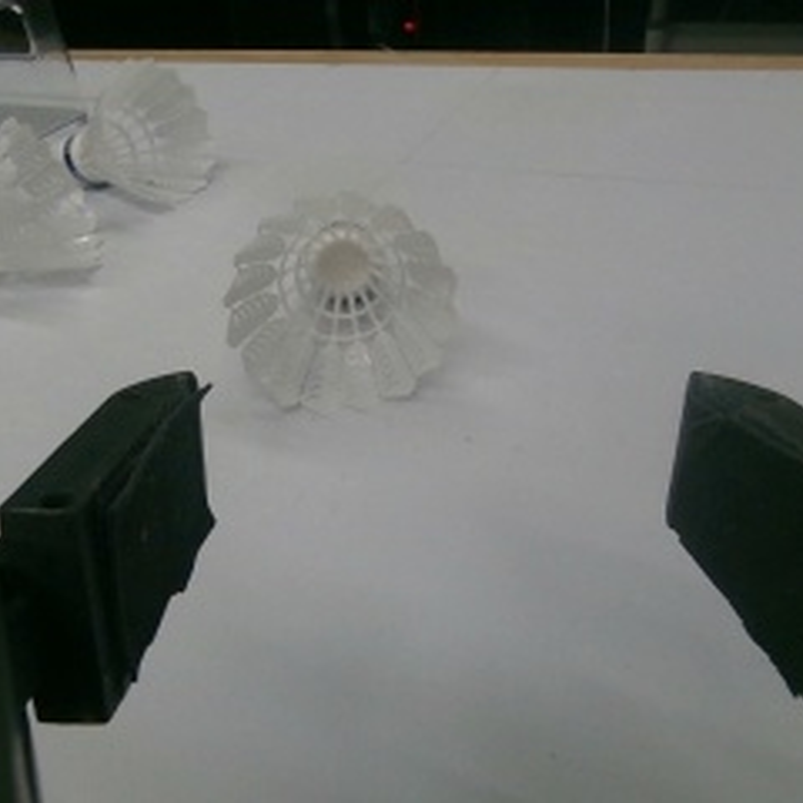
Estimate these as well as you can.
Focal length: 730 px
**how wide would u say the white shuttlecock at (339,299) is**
It measures about 2.4 inches.

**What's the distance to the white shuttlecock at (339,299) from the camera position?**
Maybe 8.3 inches.

